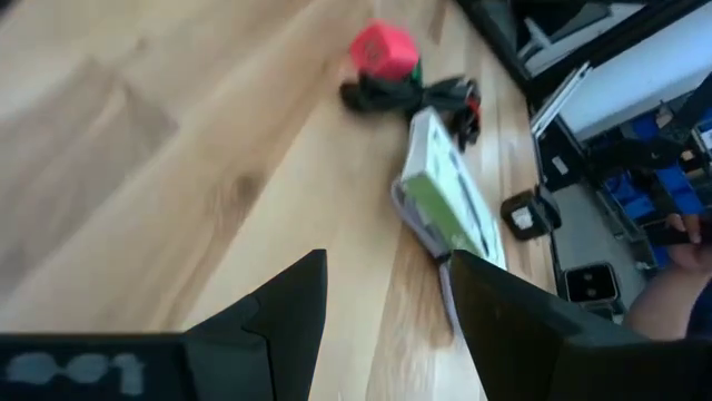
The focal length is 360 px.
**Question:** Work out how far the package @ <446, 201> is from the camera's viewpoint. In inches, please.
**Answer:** 8.0in.

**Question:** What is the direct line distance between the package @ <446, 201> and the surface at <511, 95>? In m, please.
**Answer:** 0.483m.

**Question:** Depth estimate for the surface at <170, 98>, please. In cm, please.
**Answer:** 15.3cm.

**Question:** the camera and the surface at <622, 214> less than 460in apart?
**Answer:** Yep.

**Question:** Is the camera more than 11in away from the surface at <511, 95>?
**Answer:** Yep.

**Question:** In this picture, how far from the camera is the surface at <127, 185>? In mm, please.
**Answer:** 128mm.

